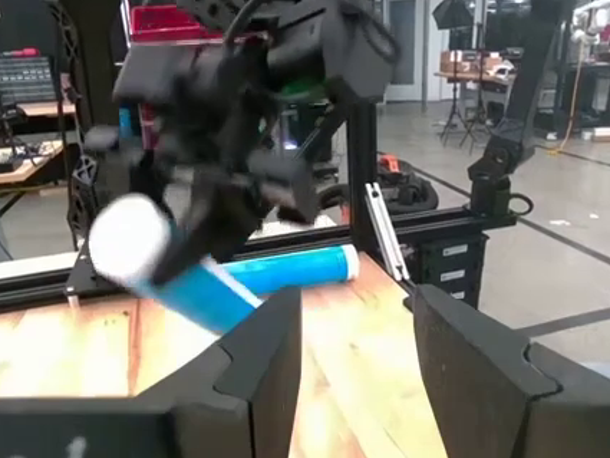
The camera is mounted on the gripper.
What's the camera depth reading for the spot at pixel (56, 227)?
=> Roughly 3.180m
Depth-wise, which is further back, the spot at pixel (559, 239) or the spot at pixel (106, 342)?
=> The spot at pixel (559, 239)
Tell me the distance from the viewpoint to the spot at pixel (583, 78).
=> Roughly 4.152m
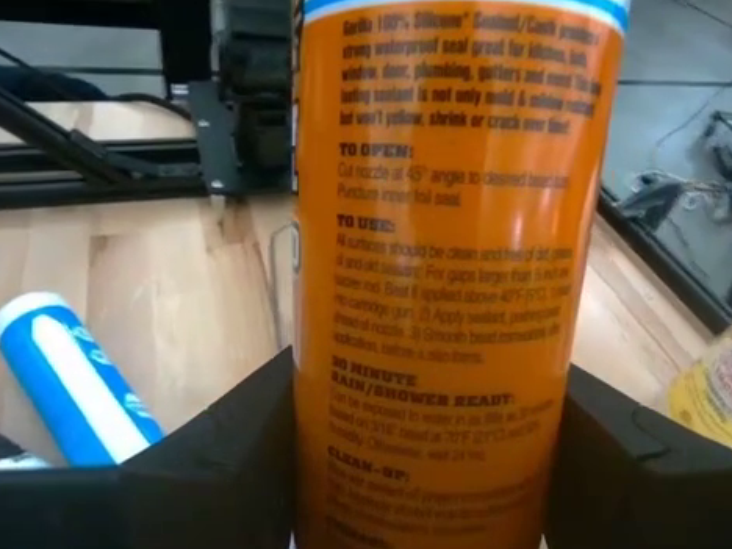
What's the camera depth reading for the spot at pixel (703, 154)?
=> Roughly 2.762m
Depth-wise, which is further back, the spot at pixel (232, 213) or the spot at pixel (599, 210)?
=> The spot at pixel (599, 210)
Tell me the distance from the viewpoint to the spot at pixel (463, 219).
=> Roughly 0.062m
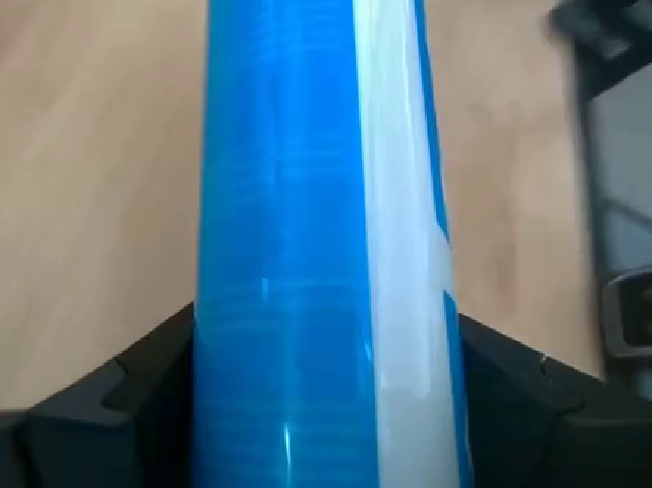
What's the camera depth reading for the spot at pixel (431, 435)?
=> Roughly 0.068m
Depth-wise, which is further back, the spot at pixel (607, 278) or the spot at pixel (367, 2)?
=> The spot at pixel (607, 278)
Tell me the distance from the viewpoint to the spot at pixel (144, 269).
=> Roughly 0.171m
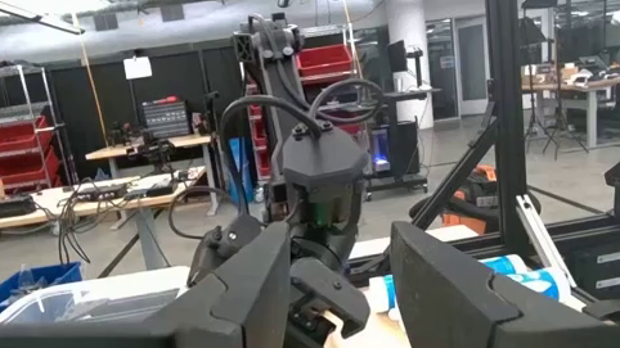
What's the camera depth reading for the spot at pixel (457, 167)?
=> Roughly 0.658m
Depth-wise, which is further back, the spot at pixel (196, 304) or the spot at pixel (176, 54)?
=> The spot at pixel (176, 54)
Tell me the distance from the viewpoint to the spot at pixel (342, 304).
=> Roughly 0.245m
